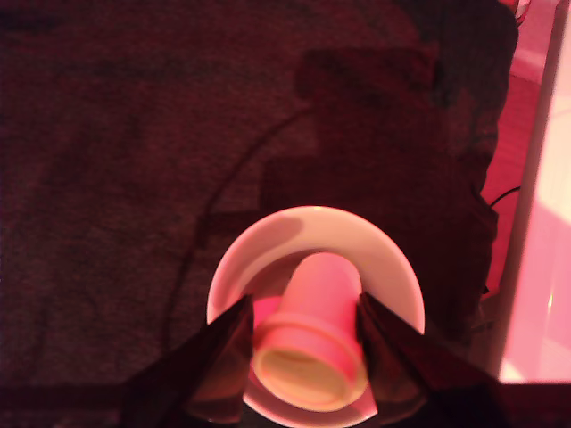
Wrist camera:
Input: How far from the camera would you say the spot at pixel (x=280, y=112) is?
Options: 26.3 centimetres | 18.0 centimetres | 38.4 centimetres
Output: 26.3 centimetres
Input: how far apart the spot at pixel (x=84, y=347) and the capsule at (x=313, y=331)
Options: 41.6 centimetres | 67.4 centimetres | 25.7 centimetres | 15.8 centimetres
Output: 15.8 centimetres
Input: How far away does the capsule at (x=313, y=331) sit from the point where this was shot?
Options: 15.1 centimetres | 10.6 centimetres | 7.5 centimetres
Output: 10.6 centimetres
Input: Estimate depth: the spot at pixel (x=53, y=275).
Options: 22.1 centimetres | 73.9 centimetres | 40.4 centimetres | 135.3 centimetres
Output: 22.1 centimetres
